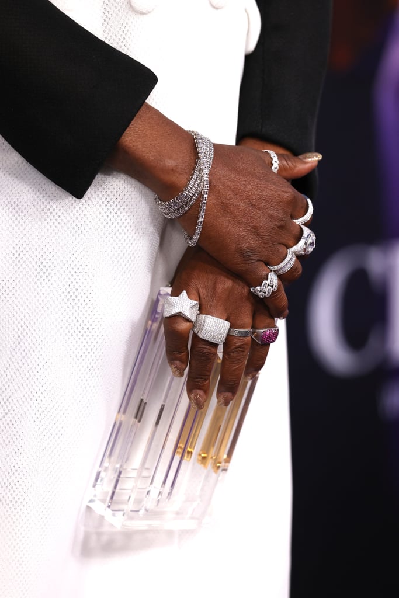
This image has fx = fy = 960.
Tell me the distance from the viewpoint to the star-shaped ring seen at [181, 306].
632 mm

Which is the more distant of the spot at pixel [250, 493] and the pave ring seen at [211, 328]?
the spot at pixel [250, 493]

Tell me the distance from the viewpoint to the stacked bracelet seen at [192, 188].
619 mm

Find the distance between the lucite handbag seen at [165, 444] and the camera.
700 mm

